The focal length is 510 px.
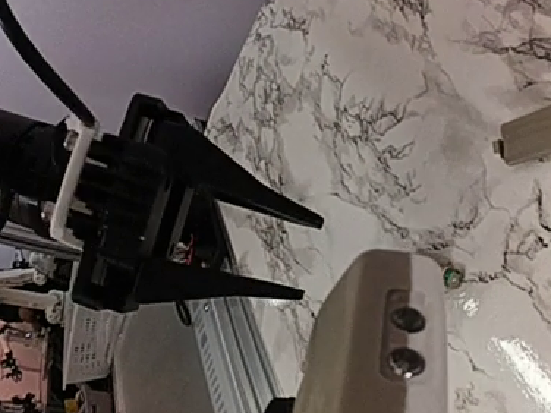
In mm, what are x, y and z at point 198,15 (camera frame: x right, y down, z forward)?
(-117, -275, 695)

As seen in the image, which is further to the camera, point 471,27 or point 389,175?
point 389,175

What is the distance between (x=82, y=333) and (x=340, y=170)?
76.8 centimetres

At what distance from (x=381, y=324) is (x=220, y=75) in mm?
725

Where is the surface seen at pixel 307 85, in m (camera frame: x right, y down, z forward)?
(0.029, -0.114, 0.468)

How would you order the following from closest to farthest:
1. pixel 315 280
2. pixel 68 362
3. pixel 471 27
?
pixel 471 27 < pixel 315 280 < pixel 68 362

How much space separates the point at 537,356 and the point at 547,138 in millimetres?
103

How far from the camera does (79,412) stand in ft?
7.345

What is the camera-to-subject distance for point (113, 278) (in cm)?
22.4

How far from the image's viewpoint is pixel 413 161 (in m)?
0.310

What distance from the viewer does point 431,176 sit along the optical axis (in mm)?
292

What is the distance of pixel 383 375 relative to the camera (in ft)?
0.217

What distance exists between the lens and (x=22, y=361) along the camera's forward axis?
3.456m

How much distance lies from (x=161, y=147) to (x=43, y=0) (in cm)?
56.0

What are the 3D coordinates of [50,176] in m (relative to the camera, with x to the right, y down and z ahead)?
(-0.107, -0.012, 0.225)

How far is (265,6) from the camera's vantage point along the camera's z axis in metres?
0.630

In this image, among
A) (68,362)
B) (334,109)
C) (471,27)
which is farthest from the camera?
(68,362)

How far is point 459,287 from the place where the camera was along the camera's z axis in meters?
0.254

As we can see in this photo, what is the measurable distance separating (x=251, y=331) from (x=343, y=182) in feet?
0.575

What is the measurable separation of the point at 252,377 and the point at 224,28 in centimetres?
50.0

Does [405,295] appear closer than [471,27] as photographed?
Yes

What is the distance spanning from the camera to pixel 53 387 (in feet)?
10.561

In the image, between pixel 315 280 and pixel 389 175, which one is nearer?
pixel 389 175
